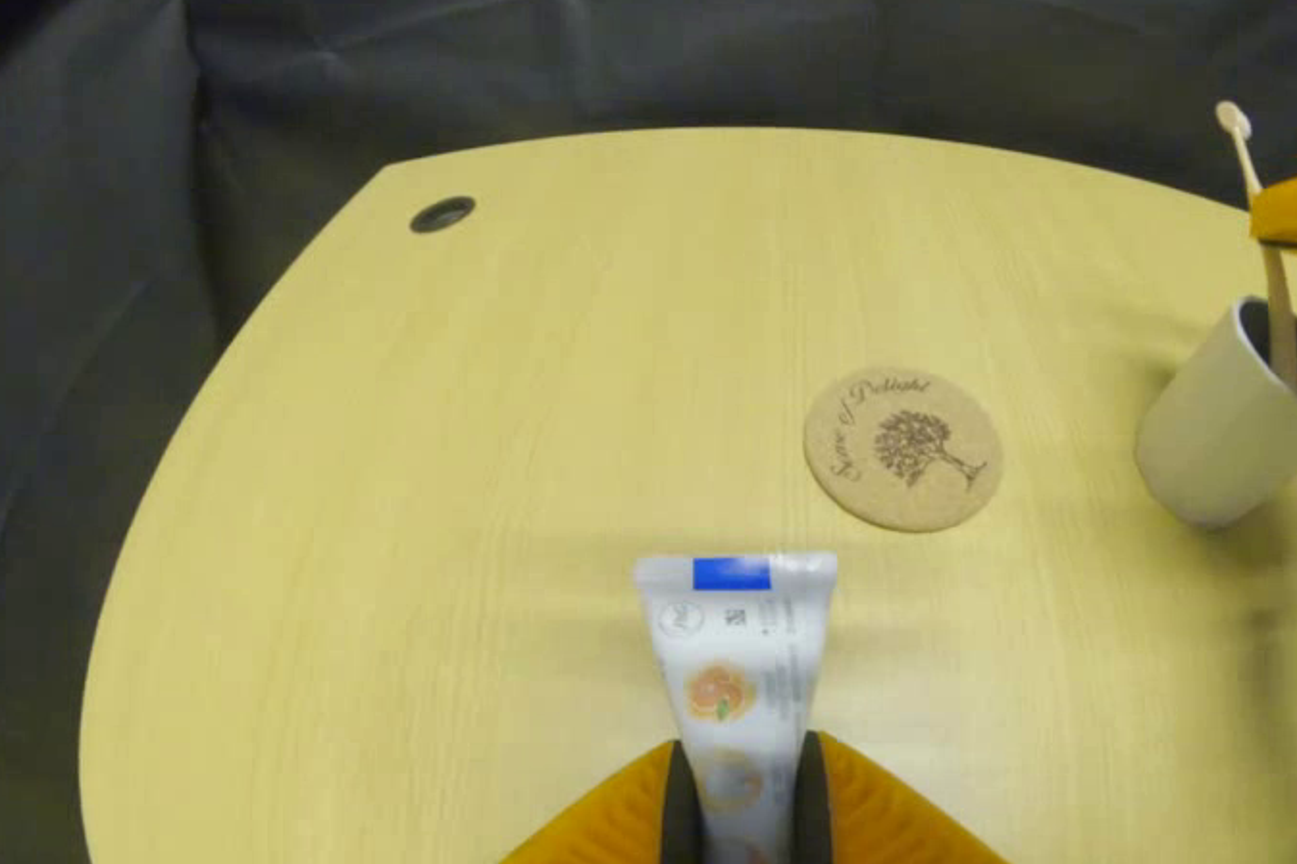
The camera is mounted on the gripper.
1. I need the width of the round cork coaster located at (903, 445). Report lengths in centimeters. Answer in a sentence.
The round cork coaster located at (903, 445) is approximately 10.1 centimeters in width.
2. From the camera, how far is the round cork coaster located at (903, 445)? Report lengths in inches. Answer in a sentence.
In camera coordinates, the round cork coaster located at (903, 445) has a depth of 11.5 inches.
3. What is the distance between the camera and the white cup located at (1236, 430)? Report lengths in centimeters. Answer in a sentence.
Along the camera's viewing axis, the white cup located at (1236, 430) is 21.1 centimeters out.
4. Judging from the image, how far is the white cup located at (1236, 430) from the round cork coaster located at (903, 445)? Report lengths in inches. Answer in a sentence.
The real-world distance between the white cup located at (1236, 430) and the round cork coaster located at (903, 445) is approximately 6.5 inches.
